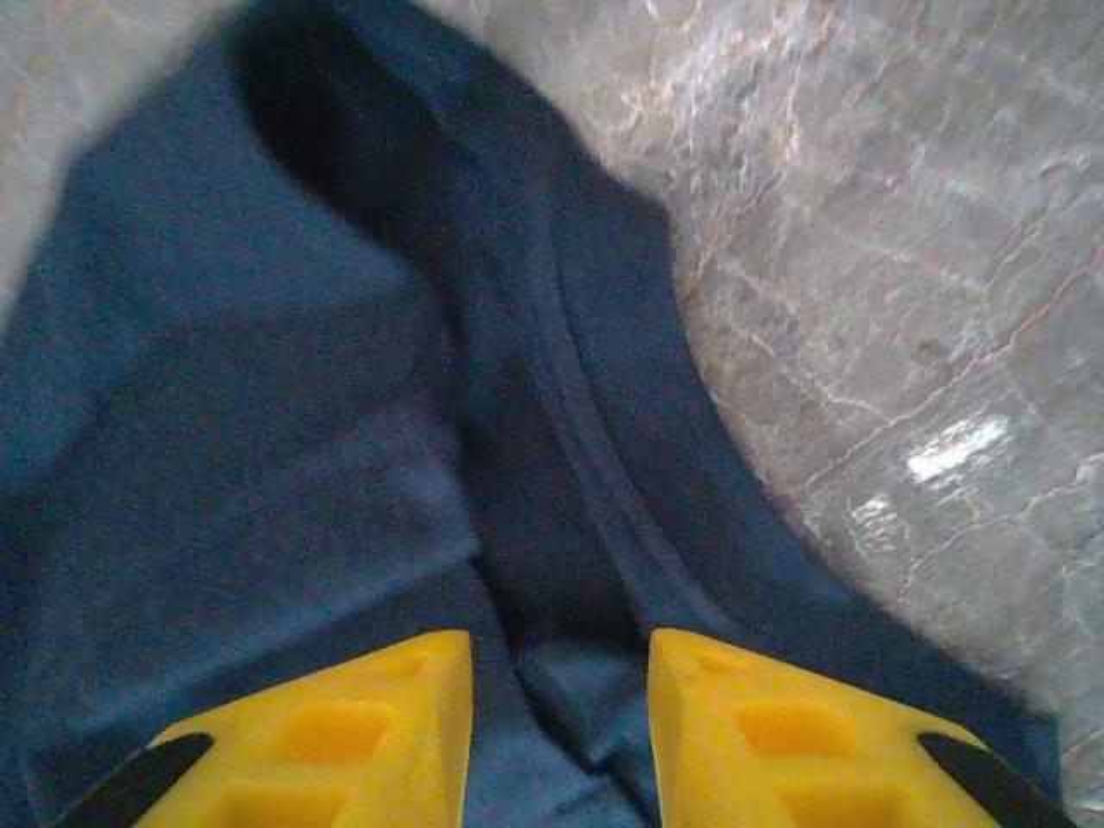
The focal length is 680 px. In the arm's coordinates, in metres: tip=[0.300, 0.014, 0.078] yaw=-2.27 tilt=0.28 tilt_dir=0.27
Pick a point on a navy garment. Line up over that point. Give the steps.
Navy garment: pixel (354, 388)
Going straight down, the gripper lands at: (624, 487)
Gap right in the picture ~ -0.063 m
Gap up in the picture ~ 0.020 m
Picture right, in the arm's axes = (cos(yaw), sin(yaw)) = (cos(-2.27), sin(-2.27)) = (-0.644, -0.765)
Picture up, in the arm's axes = (-sin(yaw), cos(yaw)) = (0.765, -0.644)
Move = gap right * picture right + gap up * picture up = -0.063 * (-0.644, -0.765) + 0.020 * (0.765, -0.644) = (0.056, 0.035) m
New position = tip + move = (0.300, 0.014) + (0.056, 0.035) = (0.356, 0.049) m
Length of the move = sqrt(0.056**2 + 0.035**2) = 0.066 m
Lined up already (within 0.02 m)? 0.066 >= 0.02, so no
